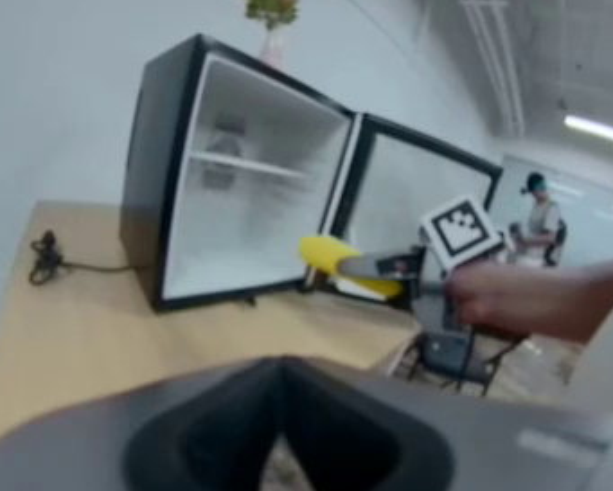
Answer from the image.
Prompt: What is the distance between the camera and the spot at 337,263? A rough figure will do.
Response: roughly 360 mm

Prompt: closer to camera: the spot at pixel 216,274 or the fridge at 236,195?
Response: the spot at pixel 216,274

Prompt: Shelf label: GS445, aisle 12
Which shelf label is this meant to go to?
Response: GS445

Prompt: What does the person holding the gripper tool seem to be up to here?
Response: Moving something at an open mini fridge

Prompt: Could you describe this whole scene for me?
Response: A small black fridge with a white interior stands open on a light wooden table, with its power cord lying to one side. A hand holds a tool with yellow tips and a square black-and-white marker near the open door. Another person wearing a cap is in the background, and part of a plant shows above the fridge.

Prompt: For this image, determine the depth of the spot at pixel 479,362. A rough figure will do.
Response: roughly 1307 mm

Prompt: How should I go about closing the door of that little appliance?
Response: Swing it gently, keeping fingers clear

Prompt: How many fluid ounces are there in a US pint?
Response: There are 16 US fluid ounces in one US pint.

